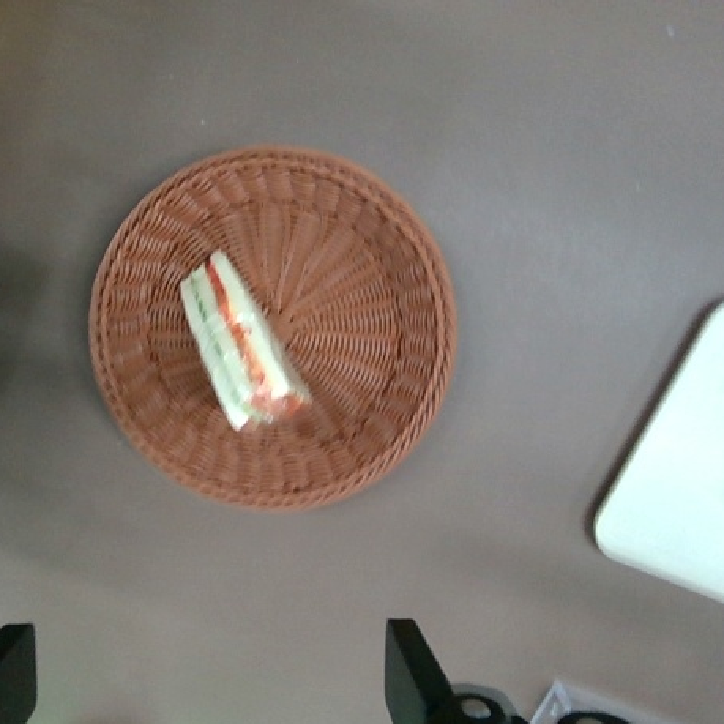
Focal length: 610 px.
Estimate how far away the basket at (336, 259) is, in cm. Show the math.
Real size ~ 29.0 cm
Edges: (90, 328), (455, 328)
Size in the image = 455 - 90 = 365 px
Depth = focal length * real size / size in the image = 610 * 29.0 / 365 = 48.5 cm
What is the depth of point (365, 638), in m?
0.619
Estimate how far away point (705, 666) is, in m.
0.627
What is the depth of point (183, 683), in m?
0.631
